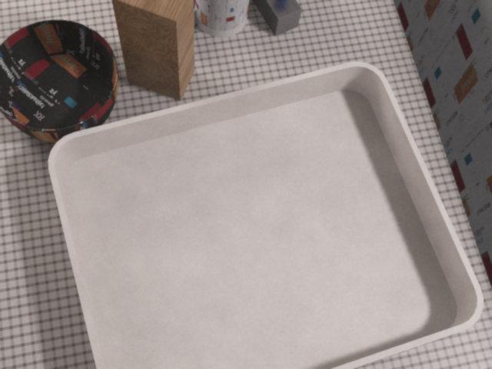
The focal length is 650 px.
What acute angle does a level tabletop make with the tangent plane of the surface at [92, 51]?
74°.
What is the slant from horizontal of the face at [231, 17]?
90°.
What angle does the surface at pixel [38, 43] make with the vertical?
12°.
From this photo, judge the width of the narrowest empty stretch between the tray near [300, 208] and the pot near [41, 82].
0.009 metres.
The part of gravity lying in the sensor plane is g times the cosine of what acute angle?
69°.
